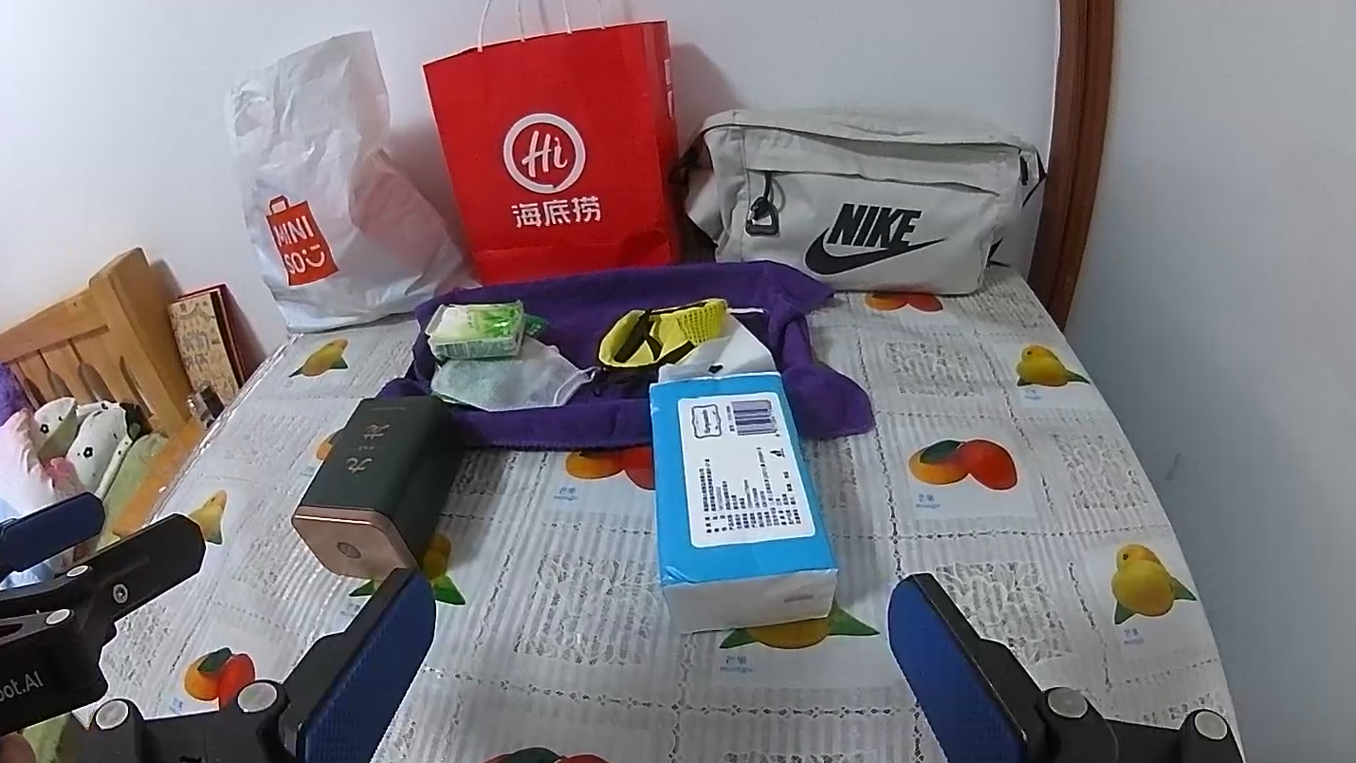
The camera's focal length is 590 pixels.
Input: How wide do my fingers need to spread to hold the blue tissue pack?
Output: Approx. 0.087 m.
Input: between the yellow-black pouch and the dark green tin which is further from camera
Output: The yellow-black pouch.
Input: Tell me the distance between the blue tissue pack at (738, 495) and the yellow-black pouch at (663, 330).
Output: Approx. 0.200 m.
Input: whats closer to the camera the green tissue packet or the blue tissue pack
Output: The blue tissue pack.
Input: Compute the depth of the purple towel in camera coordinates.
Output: Approx. 0.465 m.
